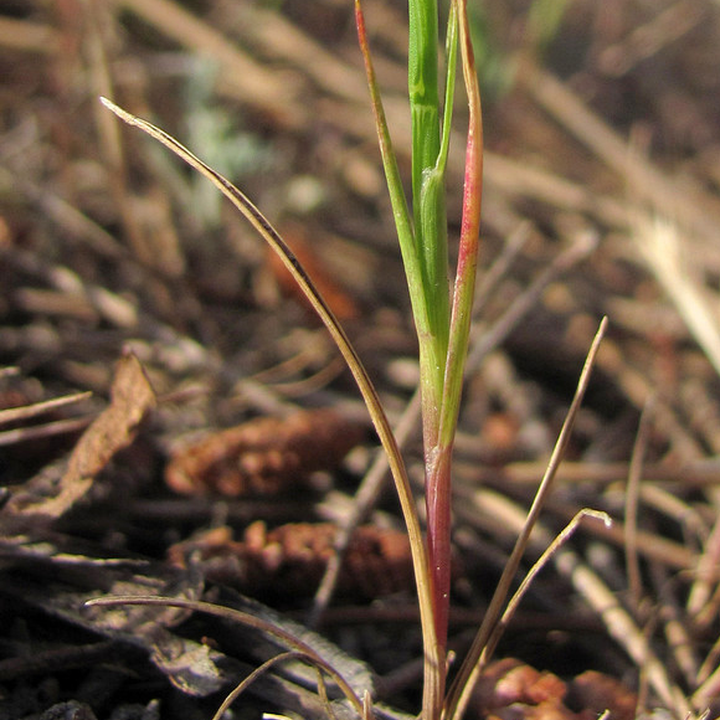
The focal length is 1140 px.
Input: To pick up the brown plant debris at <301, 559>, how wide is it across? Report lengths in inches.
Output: 0.2
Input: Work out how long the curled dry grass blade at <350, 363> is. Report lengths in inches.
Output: 1.3
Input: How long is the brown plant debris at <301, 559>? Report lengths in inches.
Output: 0.6
